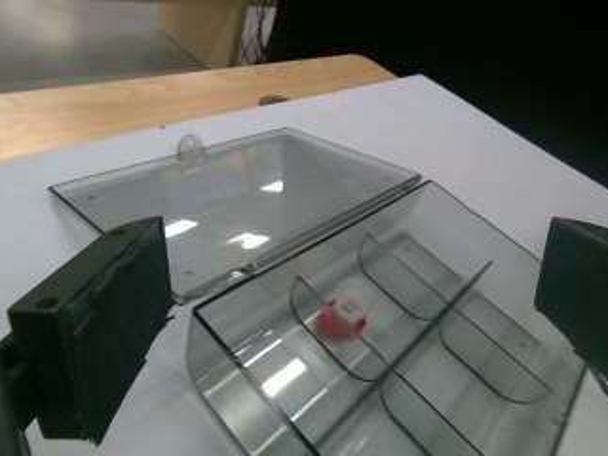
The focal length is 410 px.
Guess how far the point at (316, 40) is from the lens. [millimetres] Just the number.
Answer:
1300
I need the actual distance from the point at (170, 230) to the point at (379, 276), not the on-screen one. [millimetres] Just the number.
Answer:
124
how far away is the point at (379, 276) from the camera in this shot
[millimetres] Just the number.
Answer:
250
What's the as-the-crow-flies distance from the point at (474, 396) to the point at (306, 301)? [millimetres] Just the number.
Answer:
98
